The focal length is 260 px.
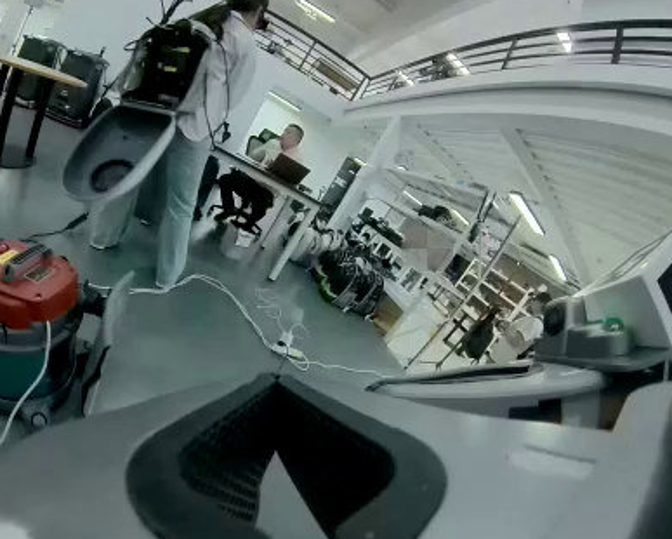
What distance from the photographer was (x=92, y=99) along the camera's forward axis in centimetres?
213.9

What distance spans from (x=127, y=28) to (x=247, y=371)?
4.772 metres

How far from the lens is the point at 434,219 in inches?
103.46

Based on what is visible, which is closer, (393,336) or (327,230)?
(393,336)

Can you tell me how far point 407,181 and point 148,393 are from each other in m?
3.945

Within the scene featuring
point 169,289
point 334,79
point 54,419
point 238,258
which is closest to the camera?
point 54,419

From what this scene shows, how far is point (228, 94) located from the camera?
3.083 feet

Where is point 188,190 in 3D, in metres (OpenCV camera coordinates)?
(-0.679, -0.371, 1.056)

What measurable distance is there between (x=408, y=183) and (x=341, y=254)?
1921 mm

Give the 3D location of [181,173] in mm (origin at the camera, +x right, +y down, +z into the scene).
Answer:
(-682, -437, 991)

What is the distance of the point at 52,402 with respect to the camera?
40.4 centimetres

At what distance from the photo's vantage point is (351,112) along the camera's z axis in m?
5.393

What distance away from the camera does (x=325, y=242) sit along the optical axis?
9.799 feet

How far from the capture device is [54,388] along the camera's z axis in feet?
1.325

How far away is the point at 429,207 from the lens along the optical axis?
9.032ft

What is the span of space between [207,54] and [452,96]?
3.069 metres

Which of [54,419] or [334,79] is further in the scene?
[334,79]

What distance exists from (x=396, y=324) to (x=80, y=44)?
5583 millimetres

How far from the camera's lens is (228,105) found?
97.7 cm

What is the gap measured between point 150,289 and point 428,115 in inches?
149.72

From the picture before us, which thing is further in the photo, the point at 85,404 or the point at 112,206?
the point at 112,206

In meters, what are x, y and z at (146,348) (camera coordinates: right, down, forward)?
(-0.726, 0.331, 0.841)

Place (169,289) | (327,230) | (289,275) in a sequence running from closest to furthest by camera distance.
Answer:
1. (169,289)
2. (289,275)
3. (327,230)
